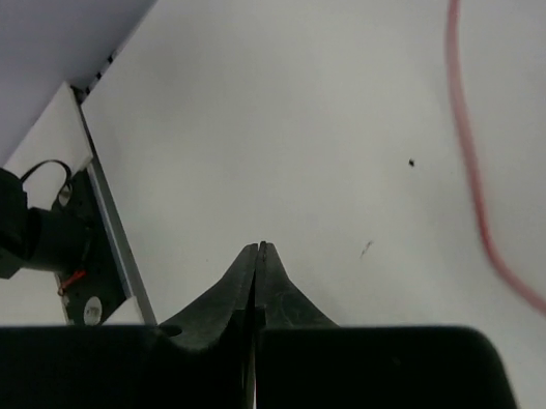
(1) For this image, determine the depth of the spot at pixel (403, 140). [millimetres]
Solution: roughly 258 millimeters
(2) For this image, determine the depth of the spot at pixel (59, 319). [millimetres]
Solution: roughly 441 millimeters
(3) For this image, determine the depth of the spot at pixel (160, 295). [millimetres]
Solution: roughly 358 millimeters
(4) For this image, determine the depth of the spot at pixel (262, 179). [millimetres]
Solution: roughly 320 millimeters
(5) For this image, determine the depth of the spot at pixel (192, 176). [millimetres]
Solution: roughly 373 millimeters
